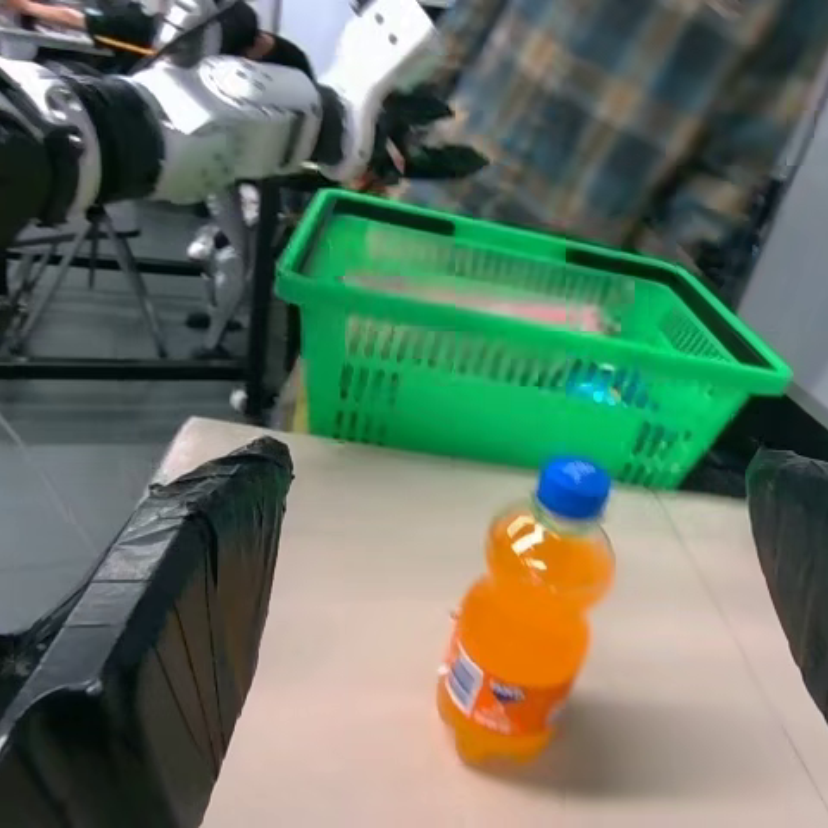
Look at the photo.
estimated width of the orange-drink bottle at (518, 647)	6 centimeters.
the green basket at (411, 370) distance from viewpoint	54 centimeters.
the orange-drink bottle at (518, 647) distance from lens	29 centimeters.
